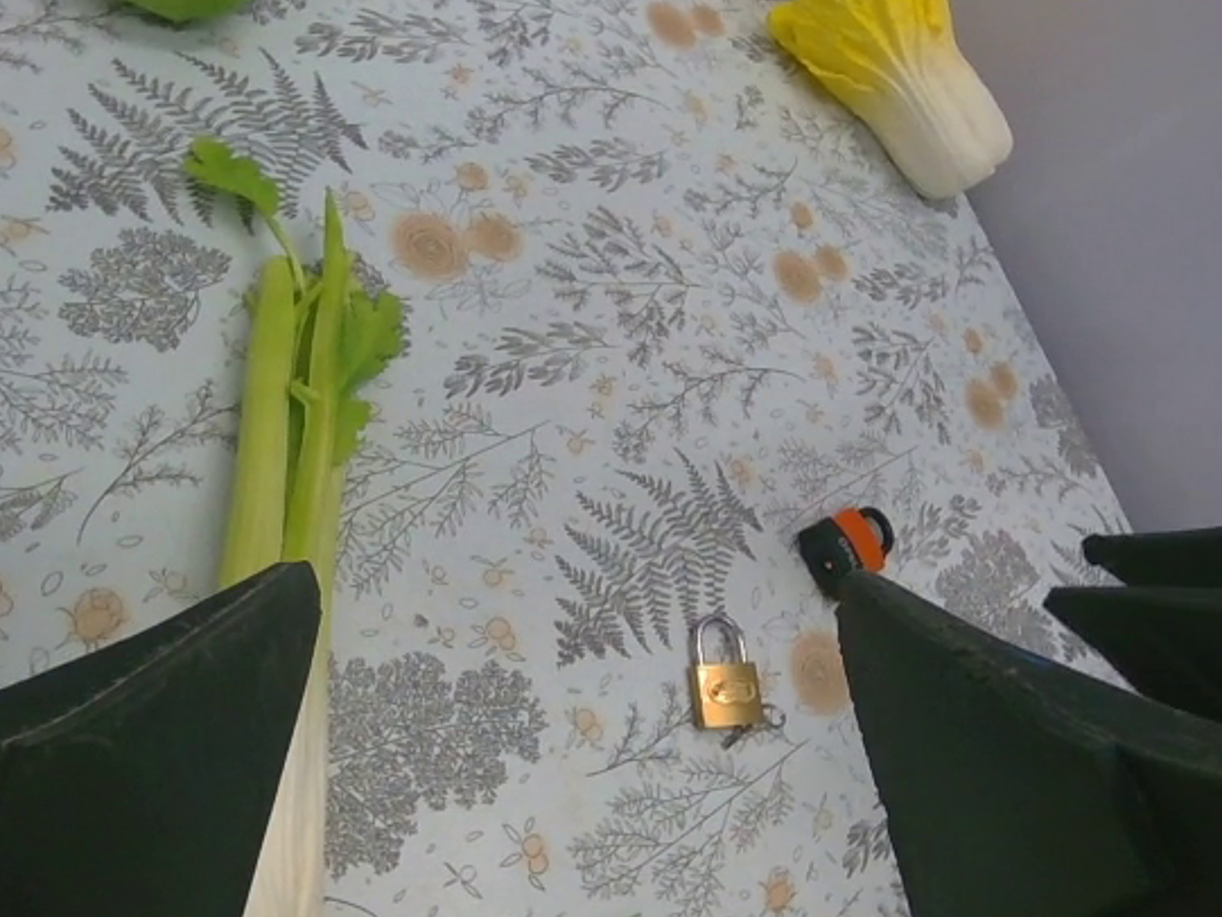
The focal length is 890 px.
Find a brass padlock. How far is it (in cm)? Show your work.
Position in the image: (728, 685)
Edge pixels: (722, 612), (730, 725)
Size in pixels = √((730 - 722)² + (725 - 612)²) = 113 px
Physical size ≈ 6.0 cm
Depth = focal length · physical size / size in pixels = 890 · 6.0 / 113 = 47.3 cm
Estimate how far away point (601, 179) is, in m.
0.537
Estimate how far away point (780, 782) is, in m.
0.456
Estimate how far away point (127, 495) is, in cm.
35.1
